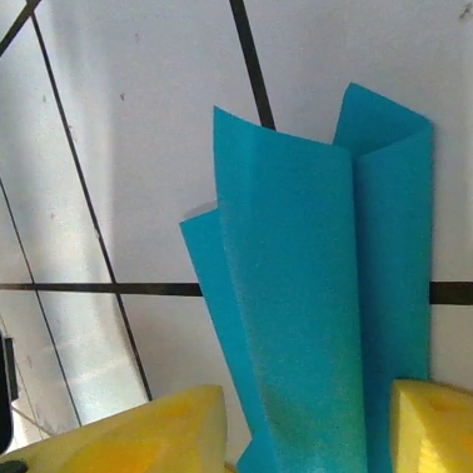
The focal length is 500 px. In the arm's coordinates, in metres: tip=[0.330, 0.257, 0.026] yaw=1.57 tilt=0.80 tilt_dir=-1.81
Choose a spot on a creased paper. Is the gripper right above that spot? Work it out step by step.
Creased paper: pixel (307, 272)
Spot straight below the gripper: (304, 409)
Gap right in the image ≈ 0.006 m
Gap up in the image ≈ 0.031 m
Image right, in the arm's axes = (cos(yaw), sin(yaw)) = (cos(1.57), sin(1.57)) = (0.001, 1.000)
Image up, in the arm's axes = (-sin(yaw), cos(yaw)) = (-1.000, 0.001)
Move = gap right × image right + gap up × image up = 0.006 × (0.001, 1.000) + 0.031 × (-1.000, 0.001) = (-0.031, 0.006) m
New position = tip + move = (0.330, 0.257) + (-0.031, 0.006) = (0.299, 0.263) m
Length of the move = √((-0.031)² + 0.006²) = 0.032 m
Lined up (within 0.02 m)? 0.032 ≥ 0.02, so no
